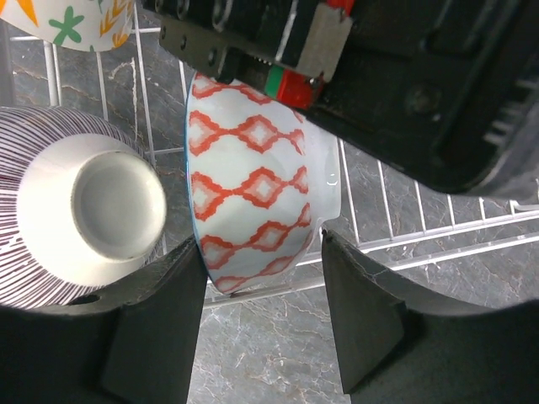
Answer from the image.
- How far would the fingers have to move in a straight line to touch the red-patterned bowl at (264, 177)? Answer in cm.
- Close to 3.9 cm.
